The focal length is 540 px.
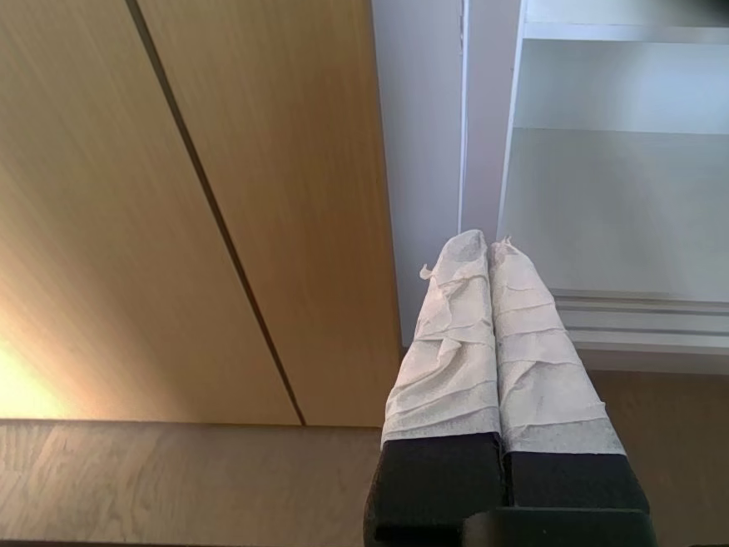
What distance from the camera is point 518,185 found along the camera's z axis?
1.08m

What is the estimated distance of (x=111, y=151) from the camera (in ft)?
1.60

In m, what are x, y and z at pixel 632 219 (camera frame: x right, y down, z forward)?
(0.516, -0.105, 0.995)

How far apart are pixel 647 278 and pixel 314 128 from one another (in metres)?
0.71

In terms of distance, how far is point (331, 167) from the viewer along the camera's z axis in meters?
0.47

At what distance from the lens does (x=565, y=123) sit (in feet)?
3.87

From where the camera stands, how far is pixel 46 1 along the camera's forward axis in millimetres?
396

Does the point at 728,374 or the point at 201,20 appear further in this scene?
the point at 728,374

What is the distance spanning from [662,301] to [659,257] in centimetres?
10.4

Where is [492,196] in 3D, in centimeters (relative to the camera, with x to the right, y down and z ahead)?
(14.8, -8.9, 61.8)

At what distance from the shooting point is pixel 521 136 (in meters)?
1.19

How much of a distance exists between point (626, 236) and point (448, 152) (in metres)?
0.56

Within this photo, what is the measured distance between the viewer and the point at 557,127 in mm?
1194

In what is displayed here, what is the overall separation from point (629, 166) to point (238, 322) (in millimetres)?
878

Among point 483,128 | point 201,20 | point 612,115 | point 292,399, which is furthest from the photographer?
point 612,115

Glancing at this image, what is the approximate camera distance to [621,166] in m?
1.10

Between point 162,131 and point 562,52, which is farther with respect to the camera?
point 562,52

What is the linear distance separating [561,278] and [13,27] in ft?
2.60

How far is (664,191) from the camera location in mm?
1035

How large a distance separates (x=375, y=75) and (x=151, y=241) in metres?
0.29

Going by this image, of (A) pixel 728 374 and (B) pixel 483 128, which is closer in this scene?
(B) pixel 483 128

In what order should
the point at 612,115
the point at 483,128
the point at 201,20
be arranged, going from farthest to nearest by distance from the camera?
the point at 612,115 → the point at 483,128 → the point at 201,20

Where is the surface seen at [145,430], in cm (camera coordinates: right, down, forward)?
(-33.5, 24.2, 88.3)
